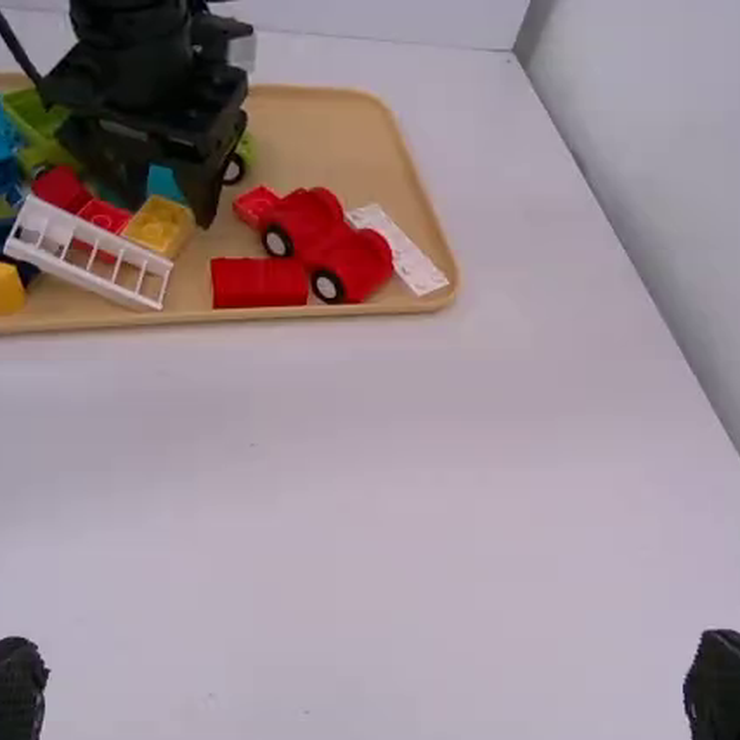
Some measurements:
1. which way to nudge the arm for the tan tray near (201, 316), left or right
left
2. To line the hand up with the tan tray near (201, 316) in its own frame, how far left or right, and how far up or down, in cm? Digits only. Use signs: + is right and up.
[-11.1, -5.9]
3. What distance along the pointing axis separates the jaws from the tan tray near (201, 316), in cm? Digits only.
36.4
